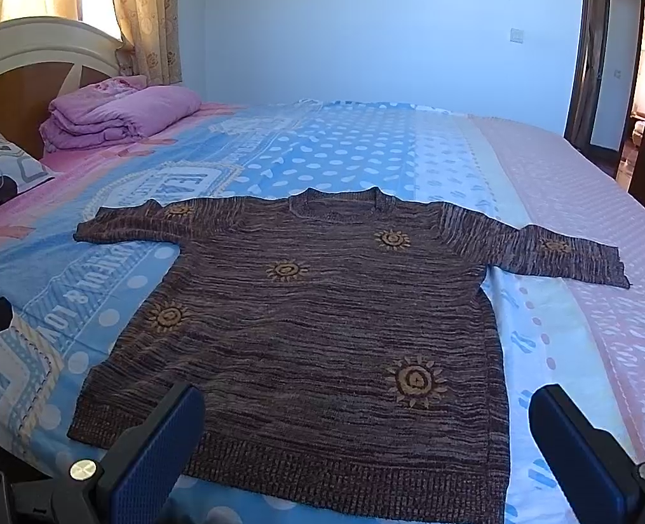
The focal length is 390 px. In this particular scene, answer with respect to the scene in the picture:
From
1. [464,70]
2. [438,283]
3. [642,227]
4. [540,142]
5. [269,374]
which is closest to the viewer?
[269,374]

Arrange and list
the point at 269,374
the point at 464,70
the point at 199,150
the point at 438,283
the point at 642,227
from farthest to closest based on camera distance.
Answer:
the point at 464,70 > the point at 199,150 > the point at 642,227 > the point at 438,283 > the point at 269,374

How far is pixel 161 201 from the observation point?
69.4 cm

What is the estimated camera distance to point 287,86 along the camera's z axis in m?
2.40

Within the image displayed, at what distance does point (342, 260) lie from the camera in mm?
493

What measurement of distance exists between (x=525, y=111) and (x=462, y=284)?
230.6 centimetres

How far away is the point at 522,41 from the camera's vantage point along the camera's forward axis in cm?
193.3

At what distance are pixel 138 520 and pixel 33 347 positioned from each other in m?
0.43

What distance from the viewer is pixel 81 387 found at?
330 millimetres

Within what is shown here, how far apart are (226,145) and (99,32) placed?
3.424ft

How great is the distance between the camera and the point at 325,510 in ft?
0.79

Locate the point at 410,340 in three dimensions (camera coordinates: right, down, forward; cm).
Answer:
(8.5, 7.7, 37.0)

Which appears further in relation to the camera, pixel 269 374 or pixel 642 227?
pixel 642 227

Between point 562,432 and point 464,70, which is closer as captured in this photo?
point 562,432

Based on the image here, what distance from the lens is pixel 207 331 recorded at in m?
0.39

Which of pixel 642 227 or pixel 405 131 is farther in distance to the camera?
pixel 405 131

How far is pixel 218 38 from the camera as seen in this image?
2.29 m

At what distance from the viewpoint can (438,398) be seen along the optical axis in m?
0.31

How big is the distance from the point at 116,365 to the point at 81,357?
55 mm

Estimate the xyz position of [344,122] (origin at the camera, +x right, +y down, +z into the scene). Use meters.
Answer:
(0.065, -0.450, 1.205)

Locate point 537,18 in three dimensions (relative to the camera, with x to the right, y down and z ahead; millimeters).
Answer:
(1292, -1567, 1821)

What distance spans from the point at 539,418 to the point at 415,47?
250.9cm

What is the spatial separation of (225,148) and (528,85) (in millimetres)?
2087
